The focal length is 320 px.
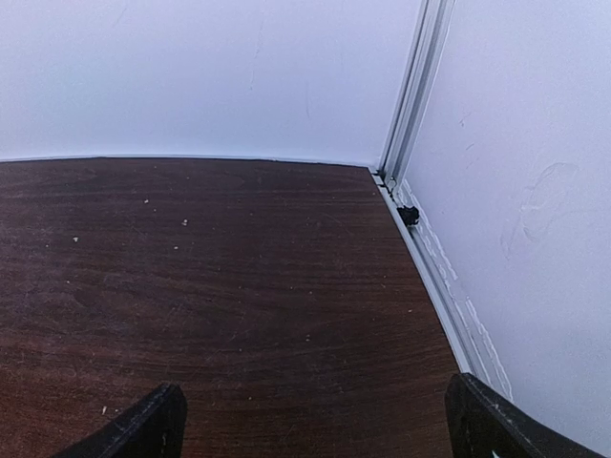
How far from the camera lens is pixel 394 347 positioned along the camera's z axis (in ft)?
0.738

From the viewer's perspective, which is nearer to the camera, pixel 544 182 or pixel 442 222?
pixel 544 182

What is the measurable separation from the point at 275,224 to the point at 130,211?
0.152m

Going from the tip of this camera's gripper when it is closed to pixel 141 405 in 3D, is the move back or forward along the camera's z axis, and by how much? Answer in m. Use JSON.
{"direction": "back", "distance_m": 0.020}

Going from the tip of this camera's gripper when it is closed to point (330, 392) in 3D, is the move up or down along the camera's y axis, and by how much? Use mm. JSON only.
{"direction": "down", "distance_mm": 53}

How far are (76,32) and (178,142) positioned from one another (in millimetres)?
216

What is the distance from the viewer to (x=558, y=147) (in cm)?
19.5

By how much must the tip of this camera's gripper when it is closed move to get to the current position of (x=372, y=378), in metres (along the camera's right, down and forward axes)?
(0.041, 0.049, 0.111)

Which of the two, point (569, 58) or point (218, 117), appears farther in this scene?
point (218, 117)

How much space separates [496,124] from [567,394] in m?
0.246

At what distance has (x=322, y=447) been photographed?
162mm

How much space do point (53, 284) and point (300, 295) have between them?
0.212m

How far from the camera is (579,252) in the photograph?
17.5 cm

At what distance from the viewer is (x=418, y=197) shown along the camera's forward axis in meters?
0.424

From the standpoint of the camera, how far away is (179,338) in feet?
0.669

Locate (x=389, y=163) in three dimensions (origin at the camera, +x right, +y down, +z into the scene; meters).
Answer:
(0.115, -0.093, 0.459)

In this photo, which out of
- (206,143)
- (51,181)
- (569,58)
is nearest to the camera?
(569,58)

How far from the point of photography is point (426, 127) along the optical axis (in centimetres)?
40.2

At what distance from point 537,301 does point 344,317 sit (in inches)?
6.30

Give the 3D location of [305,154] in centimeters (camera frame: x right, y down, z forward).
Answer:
(-0.7, -10.3, 45.1)

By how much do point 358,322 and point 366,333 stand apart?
0.011m

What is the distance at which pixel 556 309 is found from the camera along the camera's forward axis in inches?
7.54

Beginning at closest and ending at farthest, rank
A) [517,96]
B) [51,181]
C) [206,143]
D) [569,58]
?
1. [569,58]
2. [517,96]
3. [51,181]
4. [206,143]

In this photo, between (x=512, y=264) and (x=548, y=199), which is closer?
(x=548, y=199)

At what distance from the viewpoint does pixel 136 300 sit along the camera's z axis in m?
0.221

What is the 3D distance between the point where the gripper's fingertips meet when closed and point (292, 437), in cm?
10.2

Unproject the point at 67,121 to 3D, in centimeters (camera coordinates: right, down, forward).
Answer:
(-34.6, -15.0, 35.5)
